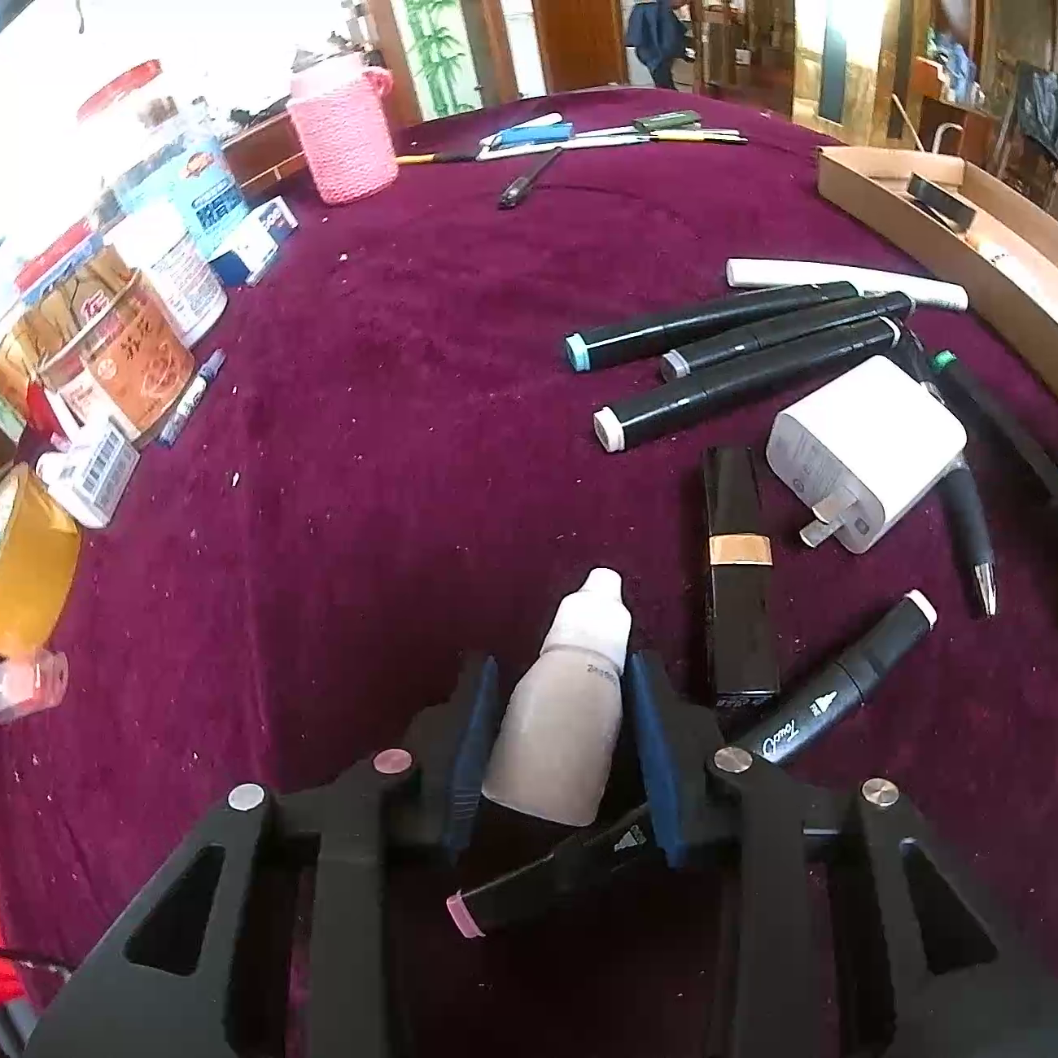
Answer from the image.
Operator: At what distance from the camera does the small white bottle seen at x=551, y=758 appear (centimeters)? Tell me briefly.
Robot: It's about 9 centimeters away.
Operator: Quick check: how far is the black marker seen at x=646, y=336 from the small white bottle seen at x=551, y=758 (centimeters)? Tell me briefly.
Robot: It comes to 15 centimeters.
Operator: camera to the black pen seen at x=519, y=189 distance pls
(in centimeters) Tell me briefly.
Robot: About 29 centimeters from the camera.
